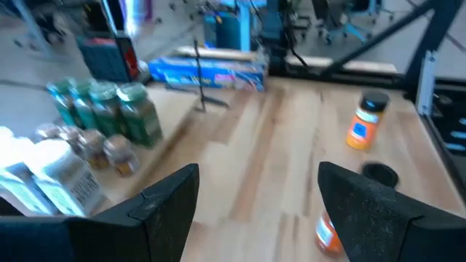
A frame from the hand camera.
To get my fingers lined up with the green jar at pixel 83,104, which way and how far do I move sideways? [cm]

left: 26.5

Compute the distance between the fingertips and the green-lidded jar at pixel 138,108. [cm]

31.7

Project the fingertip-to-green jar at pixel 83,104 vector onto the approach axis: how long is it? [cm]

28.8

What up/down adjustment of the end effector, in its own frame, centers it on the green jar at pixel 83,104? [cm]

down: 3.3

